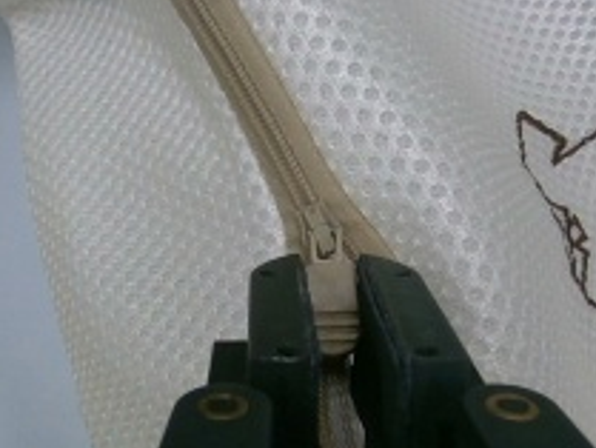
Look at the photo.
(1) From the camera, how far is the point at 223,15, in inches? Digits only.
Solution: 4.1
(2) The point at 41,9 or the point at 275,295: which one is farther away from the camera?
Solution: point at 41,9
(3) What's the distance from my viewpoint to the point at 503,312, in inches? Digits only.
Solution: 3.9
